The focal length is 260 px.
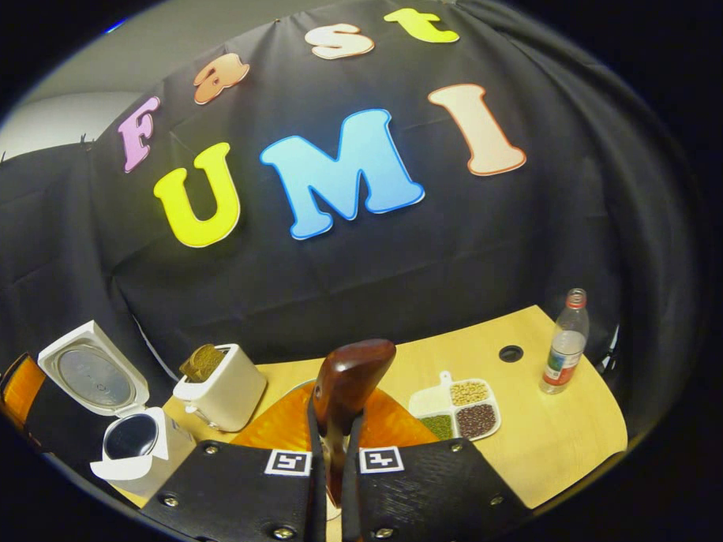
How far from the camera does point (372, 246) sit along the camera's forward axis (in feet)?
2.10

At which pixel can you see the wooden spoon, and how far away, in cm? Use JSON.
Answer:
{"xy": [342, 400], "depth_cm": 8.7}

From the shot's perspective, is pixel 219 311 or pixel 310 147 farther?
pixel 219 311

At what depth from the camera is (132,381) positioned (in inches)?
12.66

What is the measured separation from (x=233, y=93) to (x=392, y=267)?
783mm

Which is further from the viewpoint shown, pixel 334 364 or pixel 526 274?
pixel 526 274

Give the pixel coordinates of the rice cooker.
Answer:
(129,443)

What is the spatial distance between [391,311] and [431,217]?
301mm

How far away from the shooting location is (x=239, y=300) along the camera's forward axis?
0.71 metres

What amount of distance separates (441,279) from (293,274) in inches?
15.72

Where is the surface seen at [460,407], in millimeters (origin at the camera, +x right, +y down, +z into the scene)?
(188, 276, 375)

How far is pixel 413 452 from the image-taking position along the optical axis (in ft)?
0.21

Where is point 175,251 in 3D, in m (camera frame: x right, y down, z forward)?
(-0.598, -0.076, 0.664)

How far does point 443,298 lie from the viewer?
0.66 metres

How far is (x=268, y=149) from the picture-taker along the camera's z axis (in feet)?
1.92

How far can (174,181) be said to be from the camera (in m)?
0.59

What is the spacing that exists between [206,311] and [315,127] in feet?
2.39

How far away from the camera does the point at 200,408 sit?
1.281 ft
